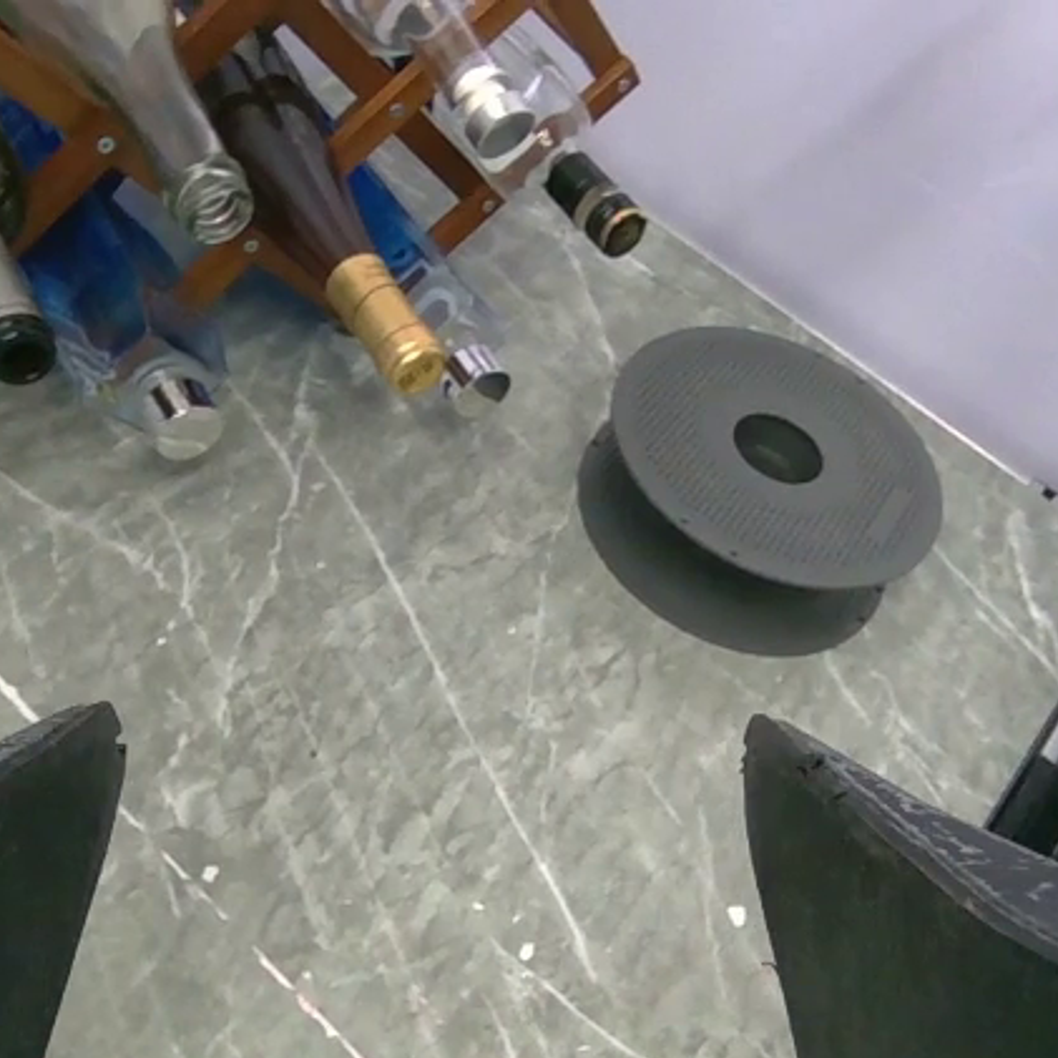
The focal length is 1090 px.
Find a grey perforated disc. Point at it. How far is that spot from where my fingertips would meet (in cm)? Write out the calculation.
Where the fingertips would meet: pixel (427, 737), depth ~ 14.9 cm
Grey perforated disc: pixel (775, 453), depth ~ 64.2 cm
Forward = object depth - fingertip depth = 64.2 - 14.9 = 49.3 cm
Right of the fingertips ~ 18.5 cm
Down from the fingertips ~ -11.0 cm
Total distance = sqrt(forward**2 + right**2 + down**2) = sqrt(49.3**2 + 18.5**2 + (-11.0)**2) = 53.8 cm
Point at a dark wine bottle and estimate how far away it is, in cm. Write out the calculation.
Position in the image: (272, 124)
Edges: (280, 242), (356, 203)
Size in the image = sqrt((356 - 280)**2 + (242 - 203)**2) = 85 px
True size ~ 4.0 cm
Depth = focal length * true size / size in the image = 1090 * 4.0 / 85 = 51.3 cm
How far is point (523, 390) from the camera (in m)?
0.692
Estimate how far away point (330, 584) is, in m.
0.571
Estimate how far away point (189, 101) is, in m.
0.422
